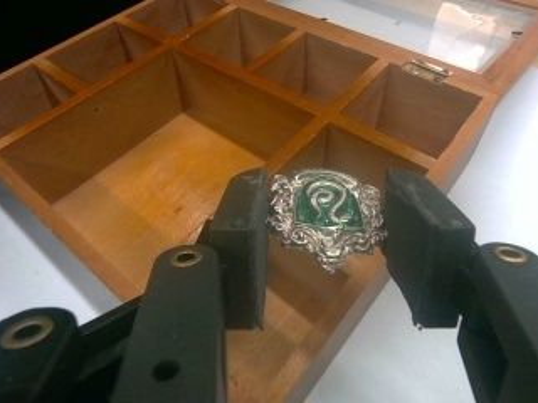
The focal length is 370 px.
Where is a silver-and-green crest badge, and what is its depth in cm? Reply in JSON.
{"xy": [327, 220], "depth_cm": 9.0}
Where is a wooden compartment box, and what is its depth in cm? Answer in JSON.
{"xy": [155, 180], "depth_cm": 23.5}
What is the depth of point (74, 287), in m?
0.20
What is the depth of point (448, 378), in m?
0.16
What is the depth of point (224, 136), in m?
0.26
